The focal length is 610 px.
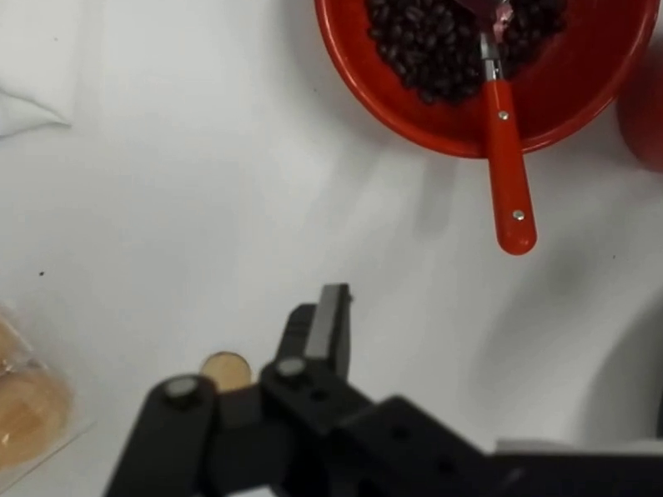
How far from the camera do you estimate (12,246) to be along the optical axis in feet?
1.199

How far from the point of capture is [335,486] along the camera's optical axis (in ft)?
0.327

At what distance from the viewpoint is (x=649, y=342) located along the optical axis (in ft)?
1.171

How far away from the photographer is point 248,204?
0.354 m

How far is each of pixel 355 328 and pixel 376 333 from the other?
0.013 m

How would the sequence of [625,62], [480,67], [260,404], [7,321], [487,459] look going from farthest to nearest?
[7,321] > [480,67] > [625,62] > [260,404] > [487,459]

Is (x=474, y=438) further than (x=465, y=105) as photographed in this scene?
Yes

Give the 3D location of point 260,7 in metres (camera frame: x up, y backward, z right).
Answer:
(0.131, -0.336, -0.038)

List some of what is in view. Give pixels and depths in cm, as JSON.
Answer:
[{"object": "red bowl", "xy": [610, 30], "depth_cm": 29.0}]

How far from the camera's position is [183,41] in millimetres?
341

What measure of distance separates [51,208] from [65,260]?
30 millimetres

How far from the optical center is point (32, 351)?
0.370 m

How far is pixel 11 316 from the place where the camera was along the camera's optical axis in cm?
37.2

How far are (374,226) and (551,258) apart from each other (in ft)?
0.351

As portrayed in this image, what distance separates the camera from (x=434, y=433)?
0.297ft

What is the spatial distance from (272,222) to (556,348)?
18.6 centimetres

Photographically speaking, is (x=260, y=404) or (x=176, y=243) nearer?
(x=260, y=404)

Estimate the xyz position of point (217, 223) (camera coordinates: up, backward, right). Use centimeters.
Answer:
(1.5, -35.7, -6.4)
